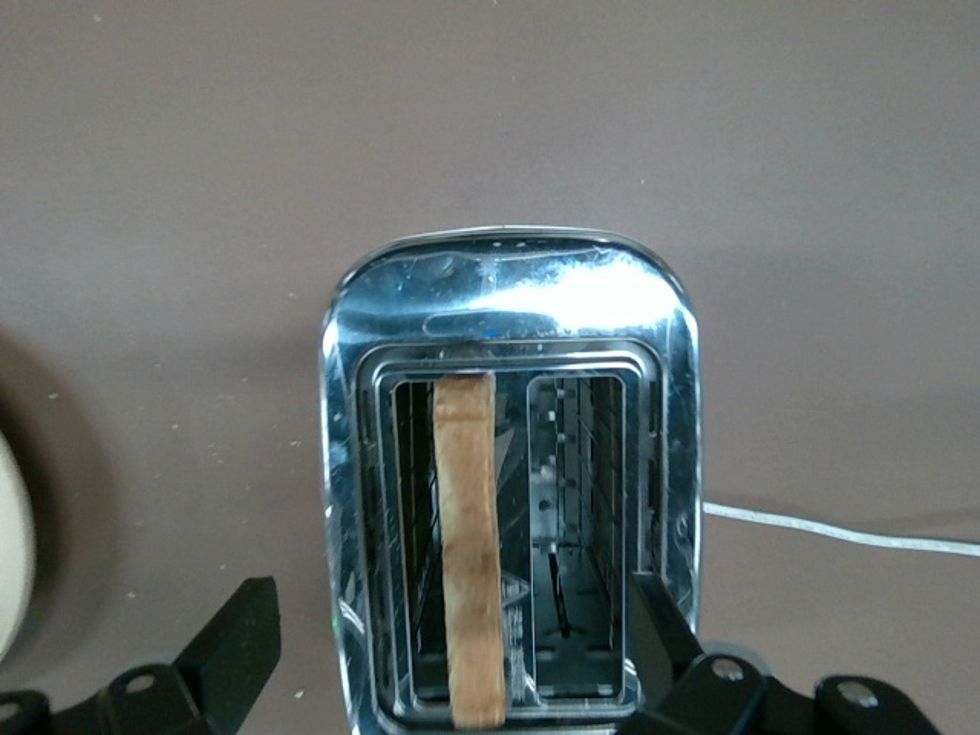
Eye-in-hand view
Query: What's the camera depth reading for the silver two-slot toaster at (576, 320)? In mm, please. Tell me briefly.
Result: Estimated at 221 millimetres.
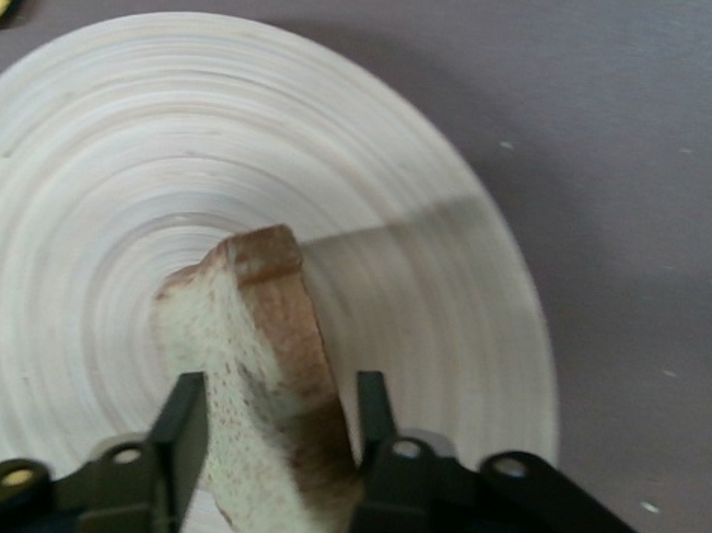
Query: What's the camera depth reading for the plate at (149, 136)? In mm, please. Tell me briefly.
Result: Estimated at 256 millimetres.
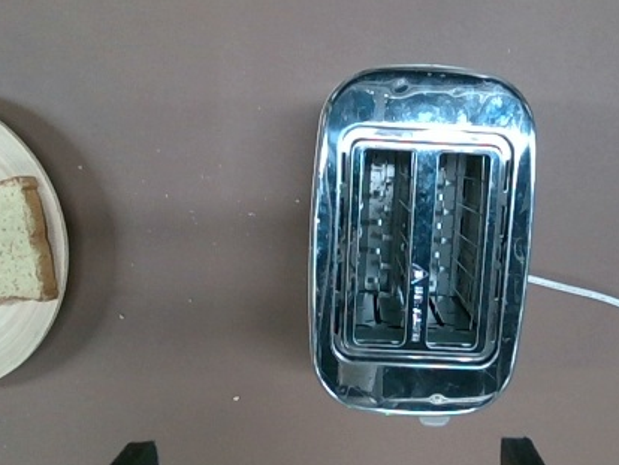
Query: What's the camera depth reading for the silver two-slot toaster? In mm, please. Tell me briefly.
Result: Estimated at 402 millimetres.
